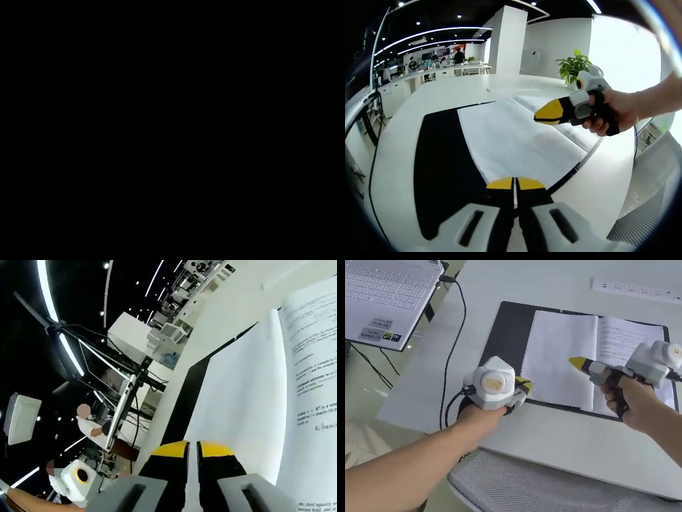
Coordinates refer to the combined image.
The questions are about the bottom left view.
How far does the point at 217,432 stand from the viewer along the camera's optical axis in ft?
0.560

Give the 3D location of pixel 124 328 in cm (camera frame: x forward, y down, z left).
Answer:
(418.0, -176.7, 143.1)

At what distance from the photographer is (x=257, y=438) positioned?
0.351 ft

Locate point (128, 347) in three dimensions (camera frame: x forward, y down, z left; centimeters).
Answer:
(424.1, -116.8, 124.8)

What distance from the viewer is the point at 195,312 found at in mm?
2351

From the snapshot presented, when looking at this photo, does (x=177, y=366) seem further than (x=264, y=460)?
Yes

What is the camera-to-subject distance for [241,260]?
123.9cm

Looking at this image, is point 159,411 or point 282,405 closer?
point 282,405

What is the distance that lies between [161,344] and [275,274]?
3683 millimetres

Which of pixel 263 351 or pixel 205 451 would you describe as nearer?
pixel 205 451

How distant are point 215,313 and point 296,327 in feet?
1.455

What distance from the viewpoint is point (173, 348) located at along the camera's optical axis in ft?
11.737

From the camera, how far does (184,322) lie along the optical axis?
2920 millimetres

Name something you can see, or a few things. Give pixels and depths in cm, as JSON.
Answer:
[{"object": "blank page", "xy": [253, 396], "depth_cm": 14.0}]

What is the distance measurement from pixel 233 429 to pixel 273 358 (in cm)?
9.4

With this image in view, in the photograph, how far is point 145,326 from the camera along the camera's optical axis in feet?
14.140

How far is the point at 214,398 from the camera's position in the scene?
0.221 meters

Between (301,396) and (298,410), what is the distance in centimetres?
1.3
